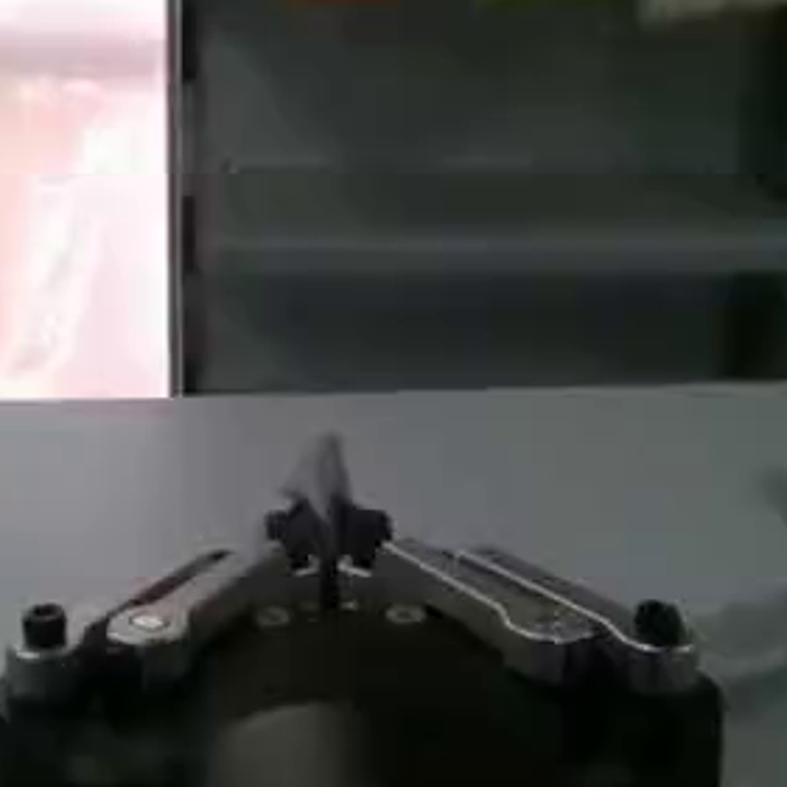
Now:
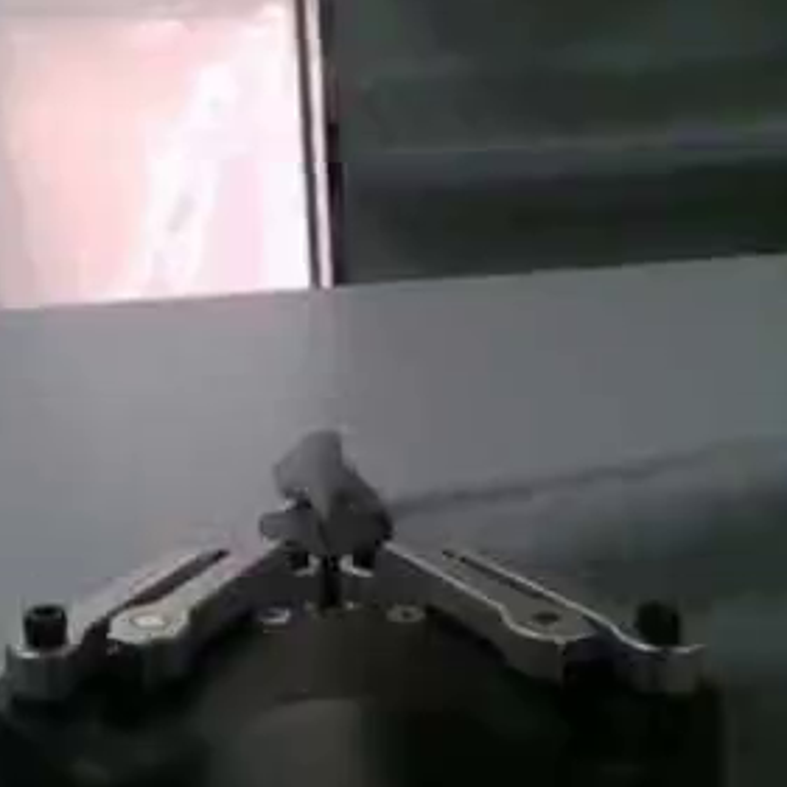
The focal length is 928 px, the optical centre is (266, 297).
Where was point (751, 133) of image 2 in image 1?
[601, 247]
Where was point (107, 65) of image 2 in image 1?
out of view
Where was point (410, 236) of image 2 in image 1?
[270, 323]
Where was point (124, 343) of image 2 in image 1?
out of view
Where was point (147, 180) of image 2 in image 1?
[3, 246]
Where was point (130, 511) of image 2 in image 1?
out of view
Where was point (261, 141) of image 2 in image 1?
[126, 215]
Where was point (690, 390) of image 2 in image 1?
[519, 543]
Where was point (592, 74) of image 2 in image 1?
[455, 175]
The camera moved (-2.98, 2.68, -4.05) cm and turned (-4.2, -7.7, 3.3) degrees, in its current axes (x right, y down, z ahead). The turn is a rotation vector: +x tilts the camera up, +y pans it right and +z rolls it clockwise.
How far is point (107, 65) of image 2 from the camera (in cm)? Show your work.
In image 1: out of view, so can't triangulate
Estimated depth ≈ 162.7 cm
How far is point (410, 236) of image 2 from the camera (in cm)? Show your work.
In image 1: (270, 323)
Lens distortion: small
With the camera's turn undone = (270, 323) rotated by (4.2, 7.7, -3.3) degrees = (395, 251)
Shift in x = 395 - 410 = -15 px
Pixels from centre = 395 - 266 = 129 px
Depth = (focal length * move right - pixels from centre * move ahead) / shift = (928 * (-2.98) - 129 * (-4.05)) / (-15) = (-2765.44 - (-522.45)) / (-15) = -2242.99 / (-15) = 149.5 cm
